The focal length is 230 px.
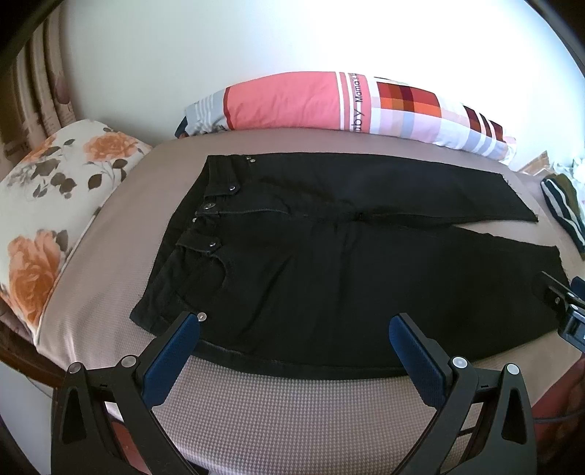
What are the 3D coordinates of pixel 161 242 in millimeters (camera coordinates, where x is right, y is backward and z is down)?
(-189, -282, -6)

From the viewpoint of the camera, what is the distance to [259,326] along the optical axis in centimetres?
20.8

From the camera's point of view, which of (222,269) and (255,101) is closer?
(222,269)

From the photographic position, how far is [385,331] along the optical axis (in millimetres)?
202

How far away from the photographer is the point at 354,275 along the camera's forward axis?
0.245 metres

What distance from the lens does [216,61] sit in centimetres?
44.2

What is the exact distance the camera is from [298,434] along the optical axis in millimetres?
145

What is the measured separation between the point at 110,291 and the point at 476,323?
48.8 cm

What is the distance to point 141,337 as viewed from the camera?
0.203m

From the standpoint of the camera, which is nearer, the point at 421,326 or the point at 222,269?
the point at 421,326

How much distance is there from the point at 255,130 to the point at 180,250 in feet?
1.347

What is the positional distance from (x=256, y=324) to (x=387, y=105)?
0.532 meters

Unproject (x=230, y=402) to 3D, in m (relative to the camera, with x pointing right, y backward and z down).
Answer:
(-0.058, -0.164, 0.143)

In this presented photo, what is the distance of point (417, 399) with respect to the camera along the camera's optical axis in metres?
0.154

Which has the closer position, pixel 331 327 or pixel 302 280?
pixel 331 327

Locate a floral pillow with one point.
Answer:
(51, 205)

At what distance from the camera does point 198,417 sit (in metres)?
0.152

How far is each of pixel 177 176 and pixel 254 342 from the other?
385mm
